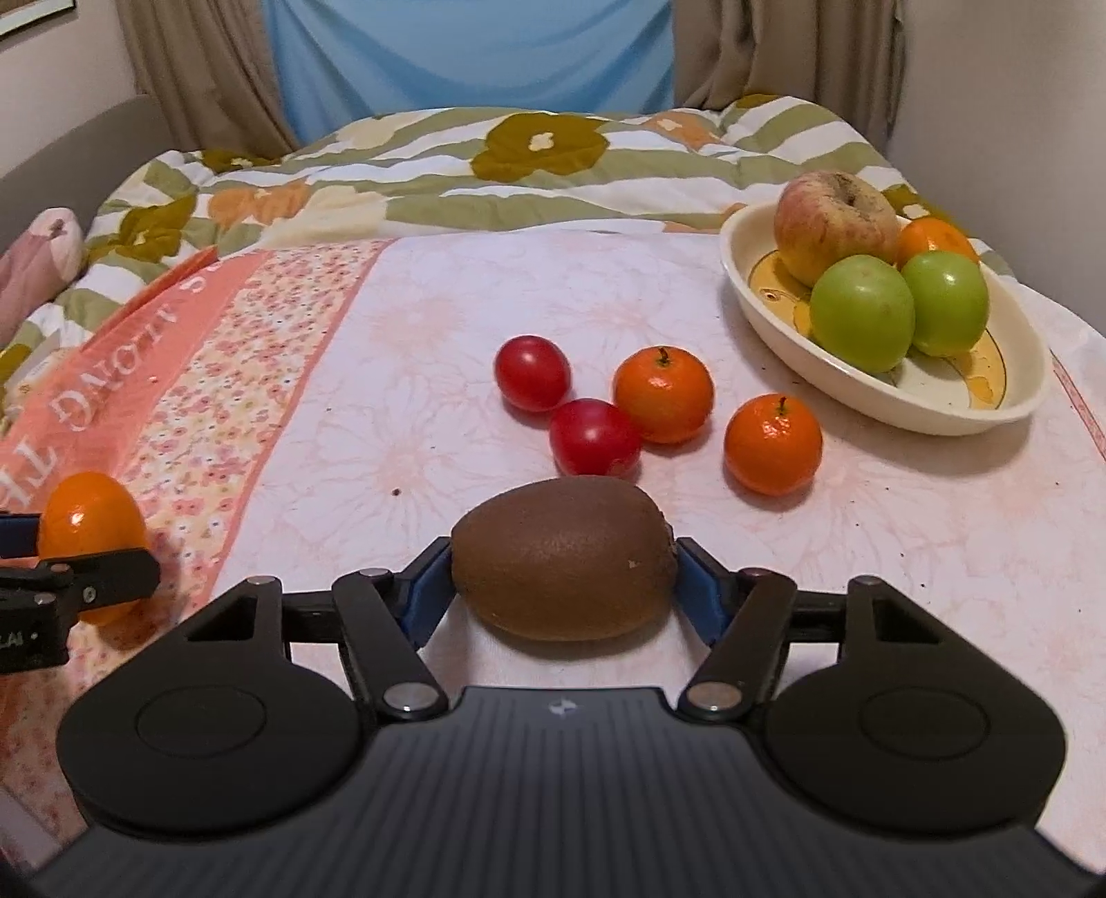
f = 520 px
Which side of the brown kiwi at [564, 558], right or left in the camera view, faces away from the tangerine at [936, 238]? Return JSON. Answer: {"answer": "left"}
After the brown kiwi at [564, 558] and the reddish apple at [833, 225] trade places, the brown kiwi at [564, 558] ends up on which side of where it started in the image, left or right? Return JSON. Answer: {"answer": "right"}
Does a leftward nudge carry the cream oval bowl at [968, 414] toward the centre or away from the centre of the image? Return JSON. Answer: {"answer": "toward the centre"}
